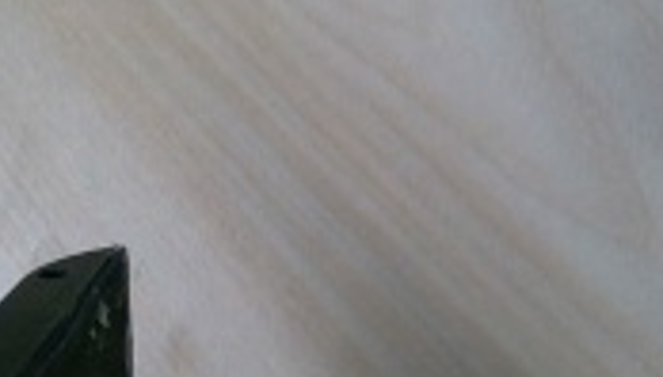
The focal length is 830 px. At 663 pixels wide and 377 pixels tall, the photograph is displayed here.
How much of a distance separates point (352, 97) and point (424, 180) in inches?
0.81

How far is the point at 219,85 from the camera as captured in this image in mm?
159

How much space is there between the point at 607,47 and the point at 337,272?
0.06 metres

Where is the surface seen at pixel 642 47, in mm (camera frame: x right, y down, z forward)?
(55, -25, 150)

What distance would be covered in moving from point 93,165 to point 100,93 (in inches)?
0.56

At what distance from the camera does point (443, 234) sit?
0.487ft

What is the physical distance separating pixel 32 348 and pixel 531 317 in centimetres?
9.5

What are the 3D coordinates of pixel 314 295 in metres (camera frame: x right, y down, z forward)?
(-0.003, 0.020, 0.150)

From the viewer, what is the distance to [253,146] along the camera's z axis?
156mm

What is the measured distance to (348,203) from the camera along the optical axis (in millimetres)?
152

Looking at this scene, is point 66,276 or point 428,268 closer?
point 66,276

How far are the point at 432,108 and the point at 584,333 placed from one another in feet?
0.16

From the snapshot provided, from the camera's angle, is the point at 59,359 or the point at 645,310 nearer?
the point at 59,359

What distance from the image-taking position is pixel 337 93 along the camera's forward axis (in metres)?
0.15

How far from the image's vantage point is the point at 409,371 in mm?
146

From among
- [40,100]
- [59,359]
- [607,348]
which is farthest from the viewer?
[40,100]

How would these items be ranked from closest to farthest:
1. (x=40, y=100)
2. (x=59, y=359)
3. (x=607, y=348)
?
(x=59, y=359), (x=607, y=348), (x=40, y=100)

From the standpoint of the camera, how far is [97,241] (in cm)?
15.6

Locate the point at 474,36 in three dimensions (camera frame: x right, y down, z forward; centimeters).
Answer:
(2.6, -2.8, 15.4)

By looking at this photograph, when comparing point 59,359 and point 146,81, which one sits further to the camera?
point 146,81

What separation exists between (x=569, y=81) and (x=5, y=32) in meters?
0.11

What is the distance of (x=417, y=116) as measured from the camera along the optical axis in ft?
0.50

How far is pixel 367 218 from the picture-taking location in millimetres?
151
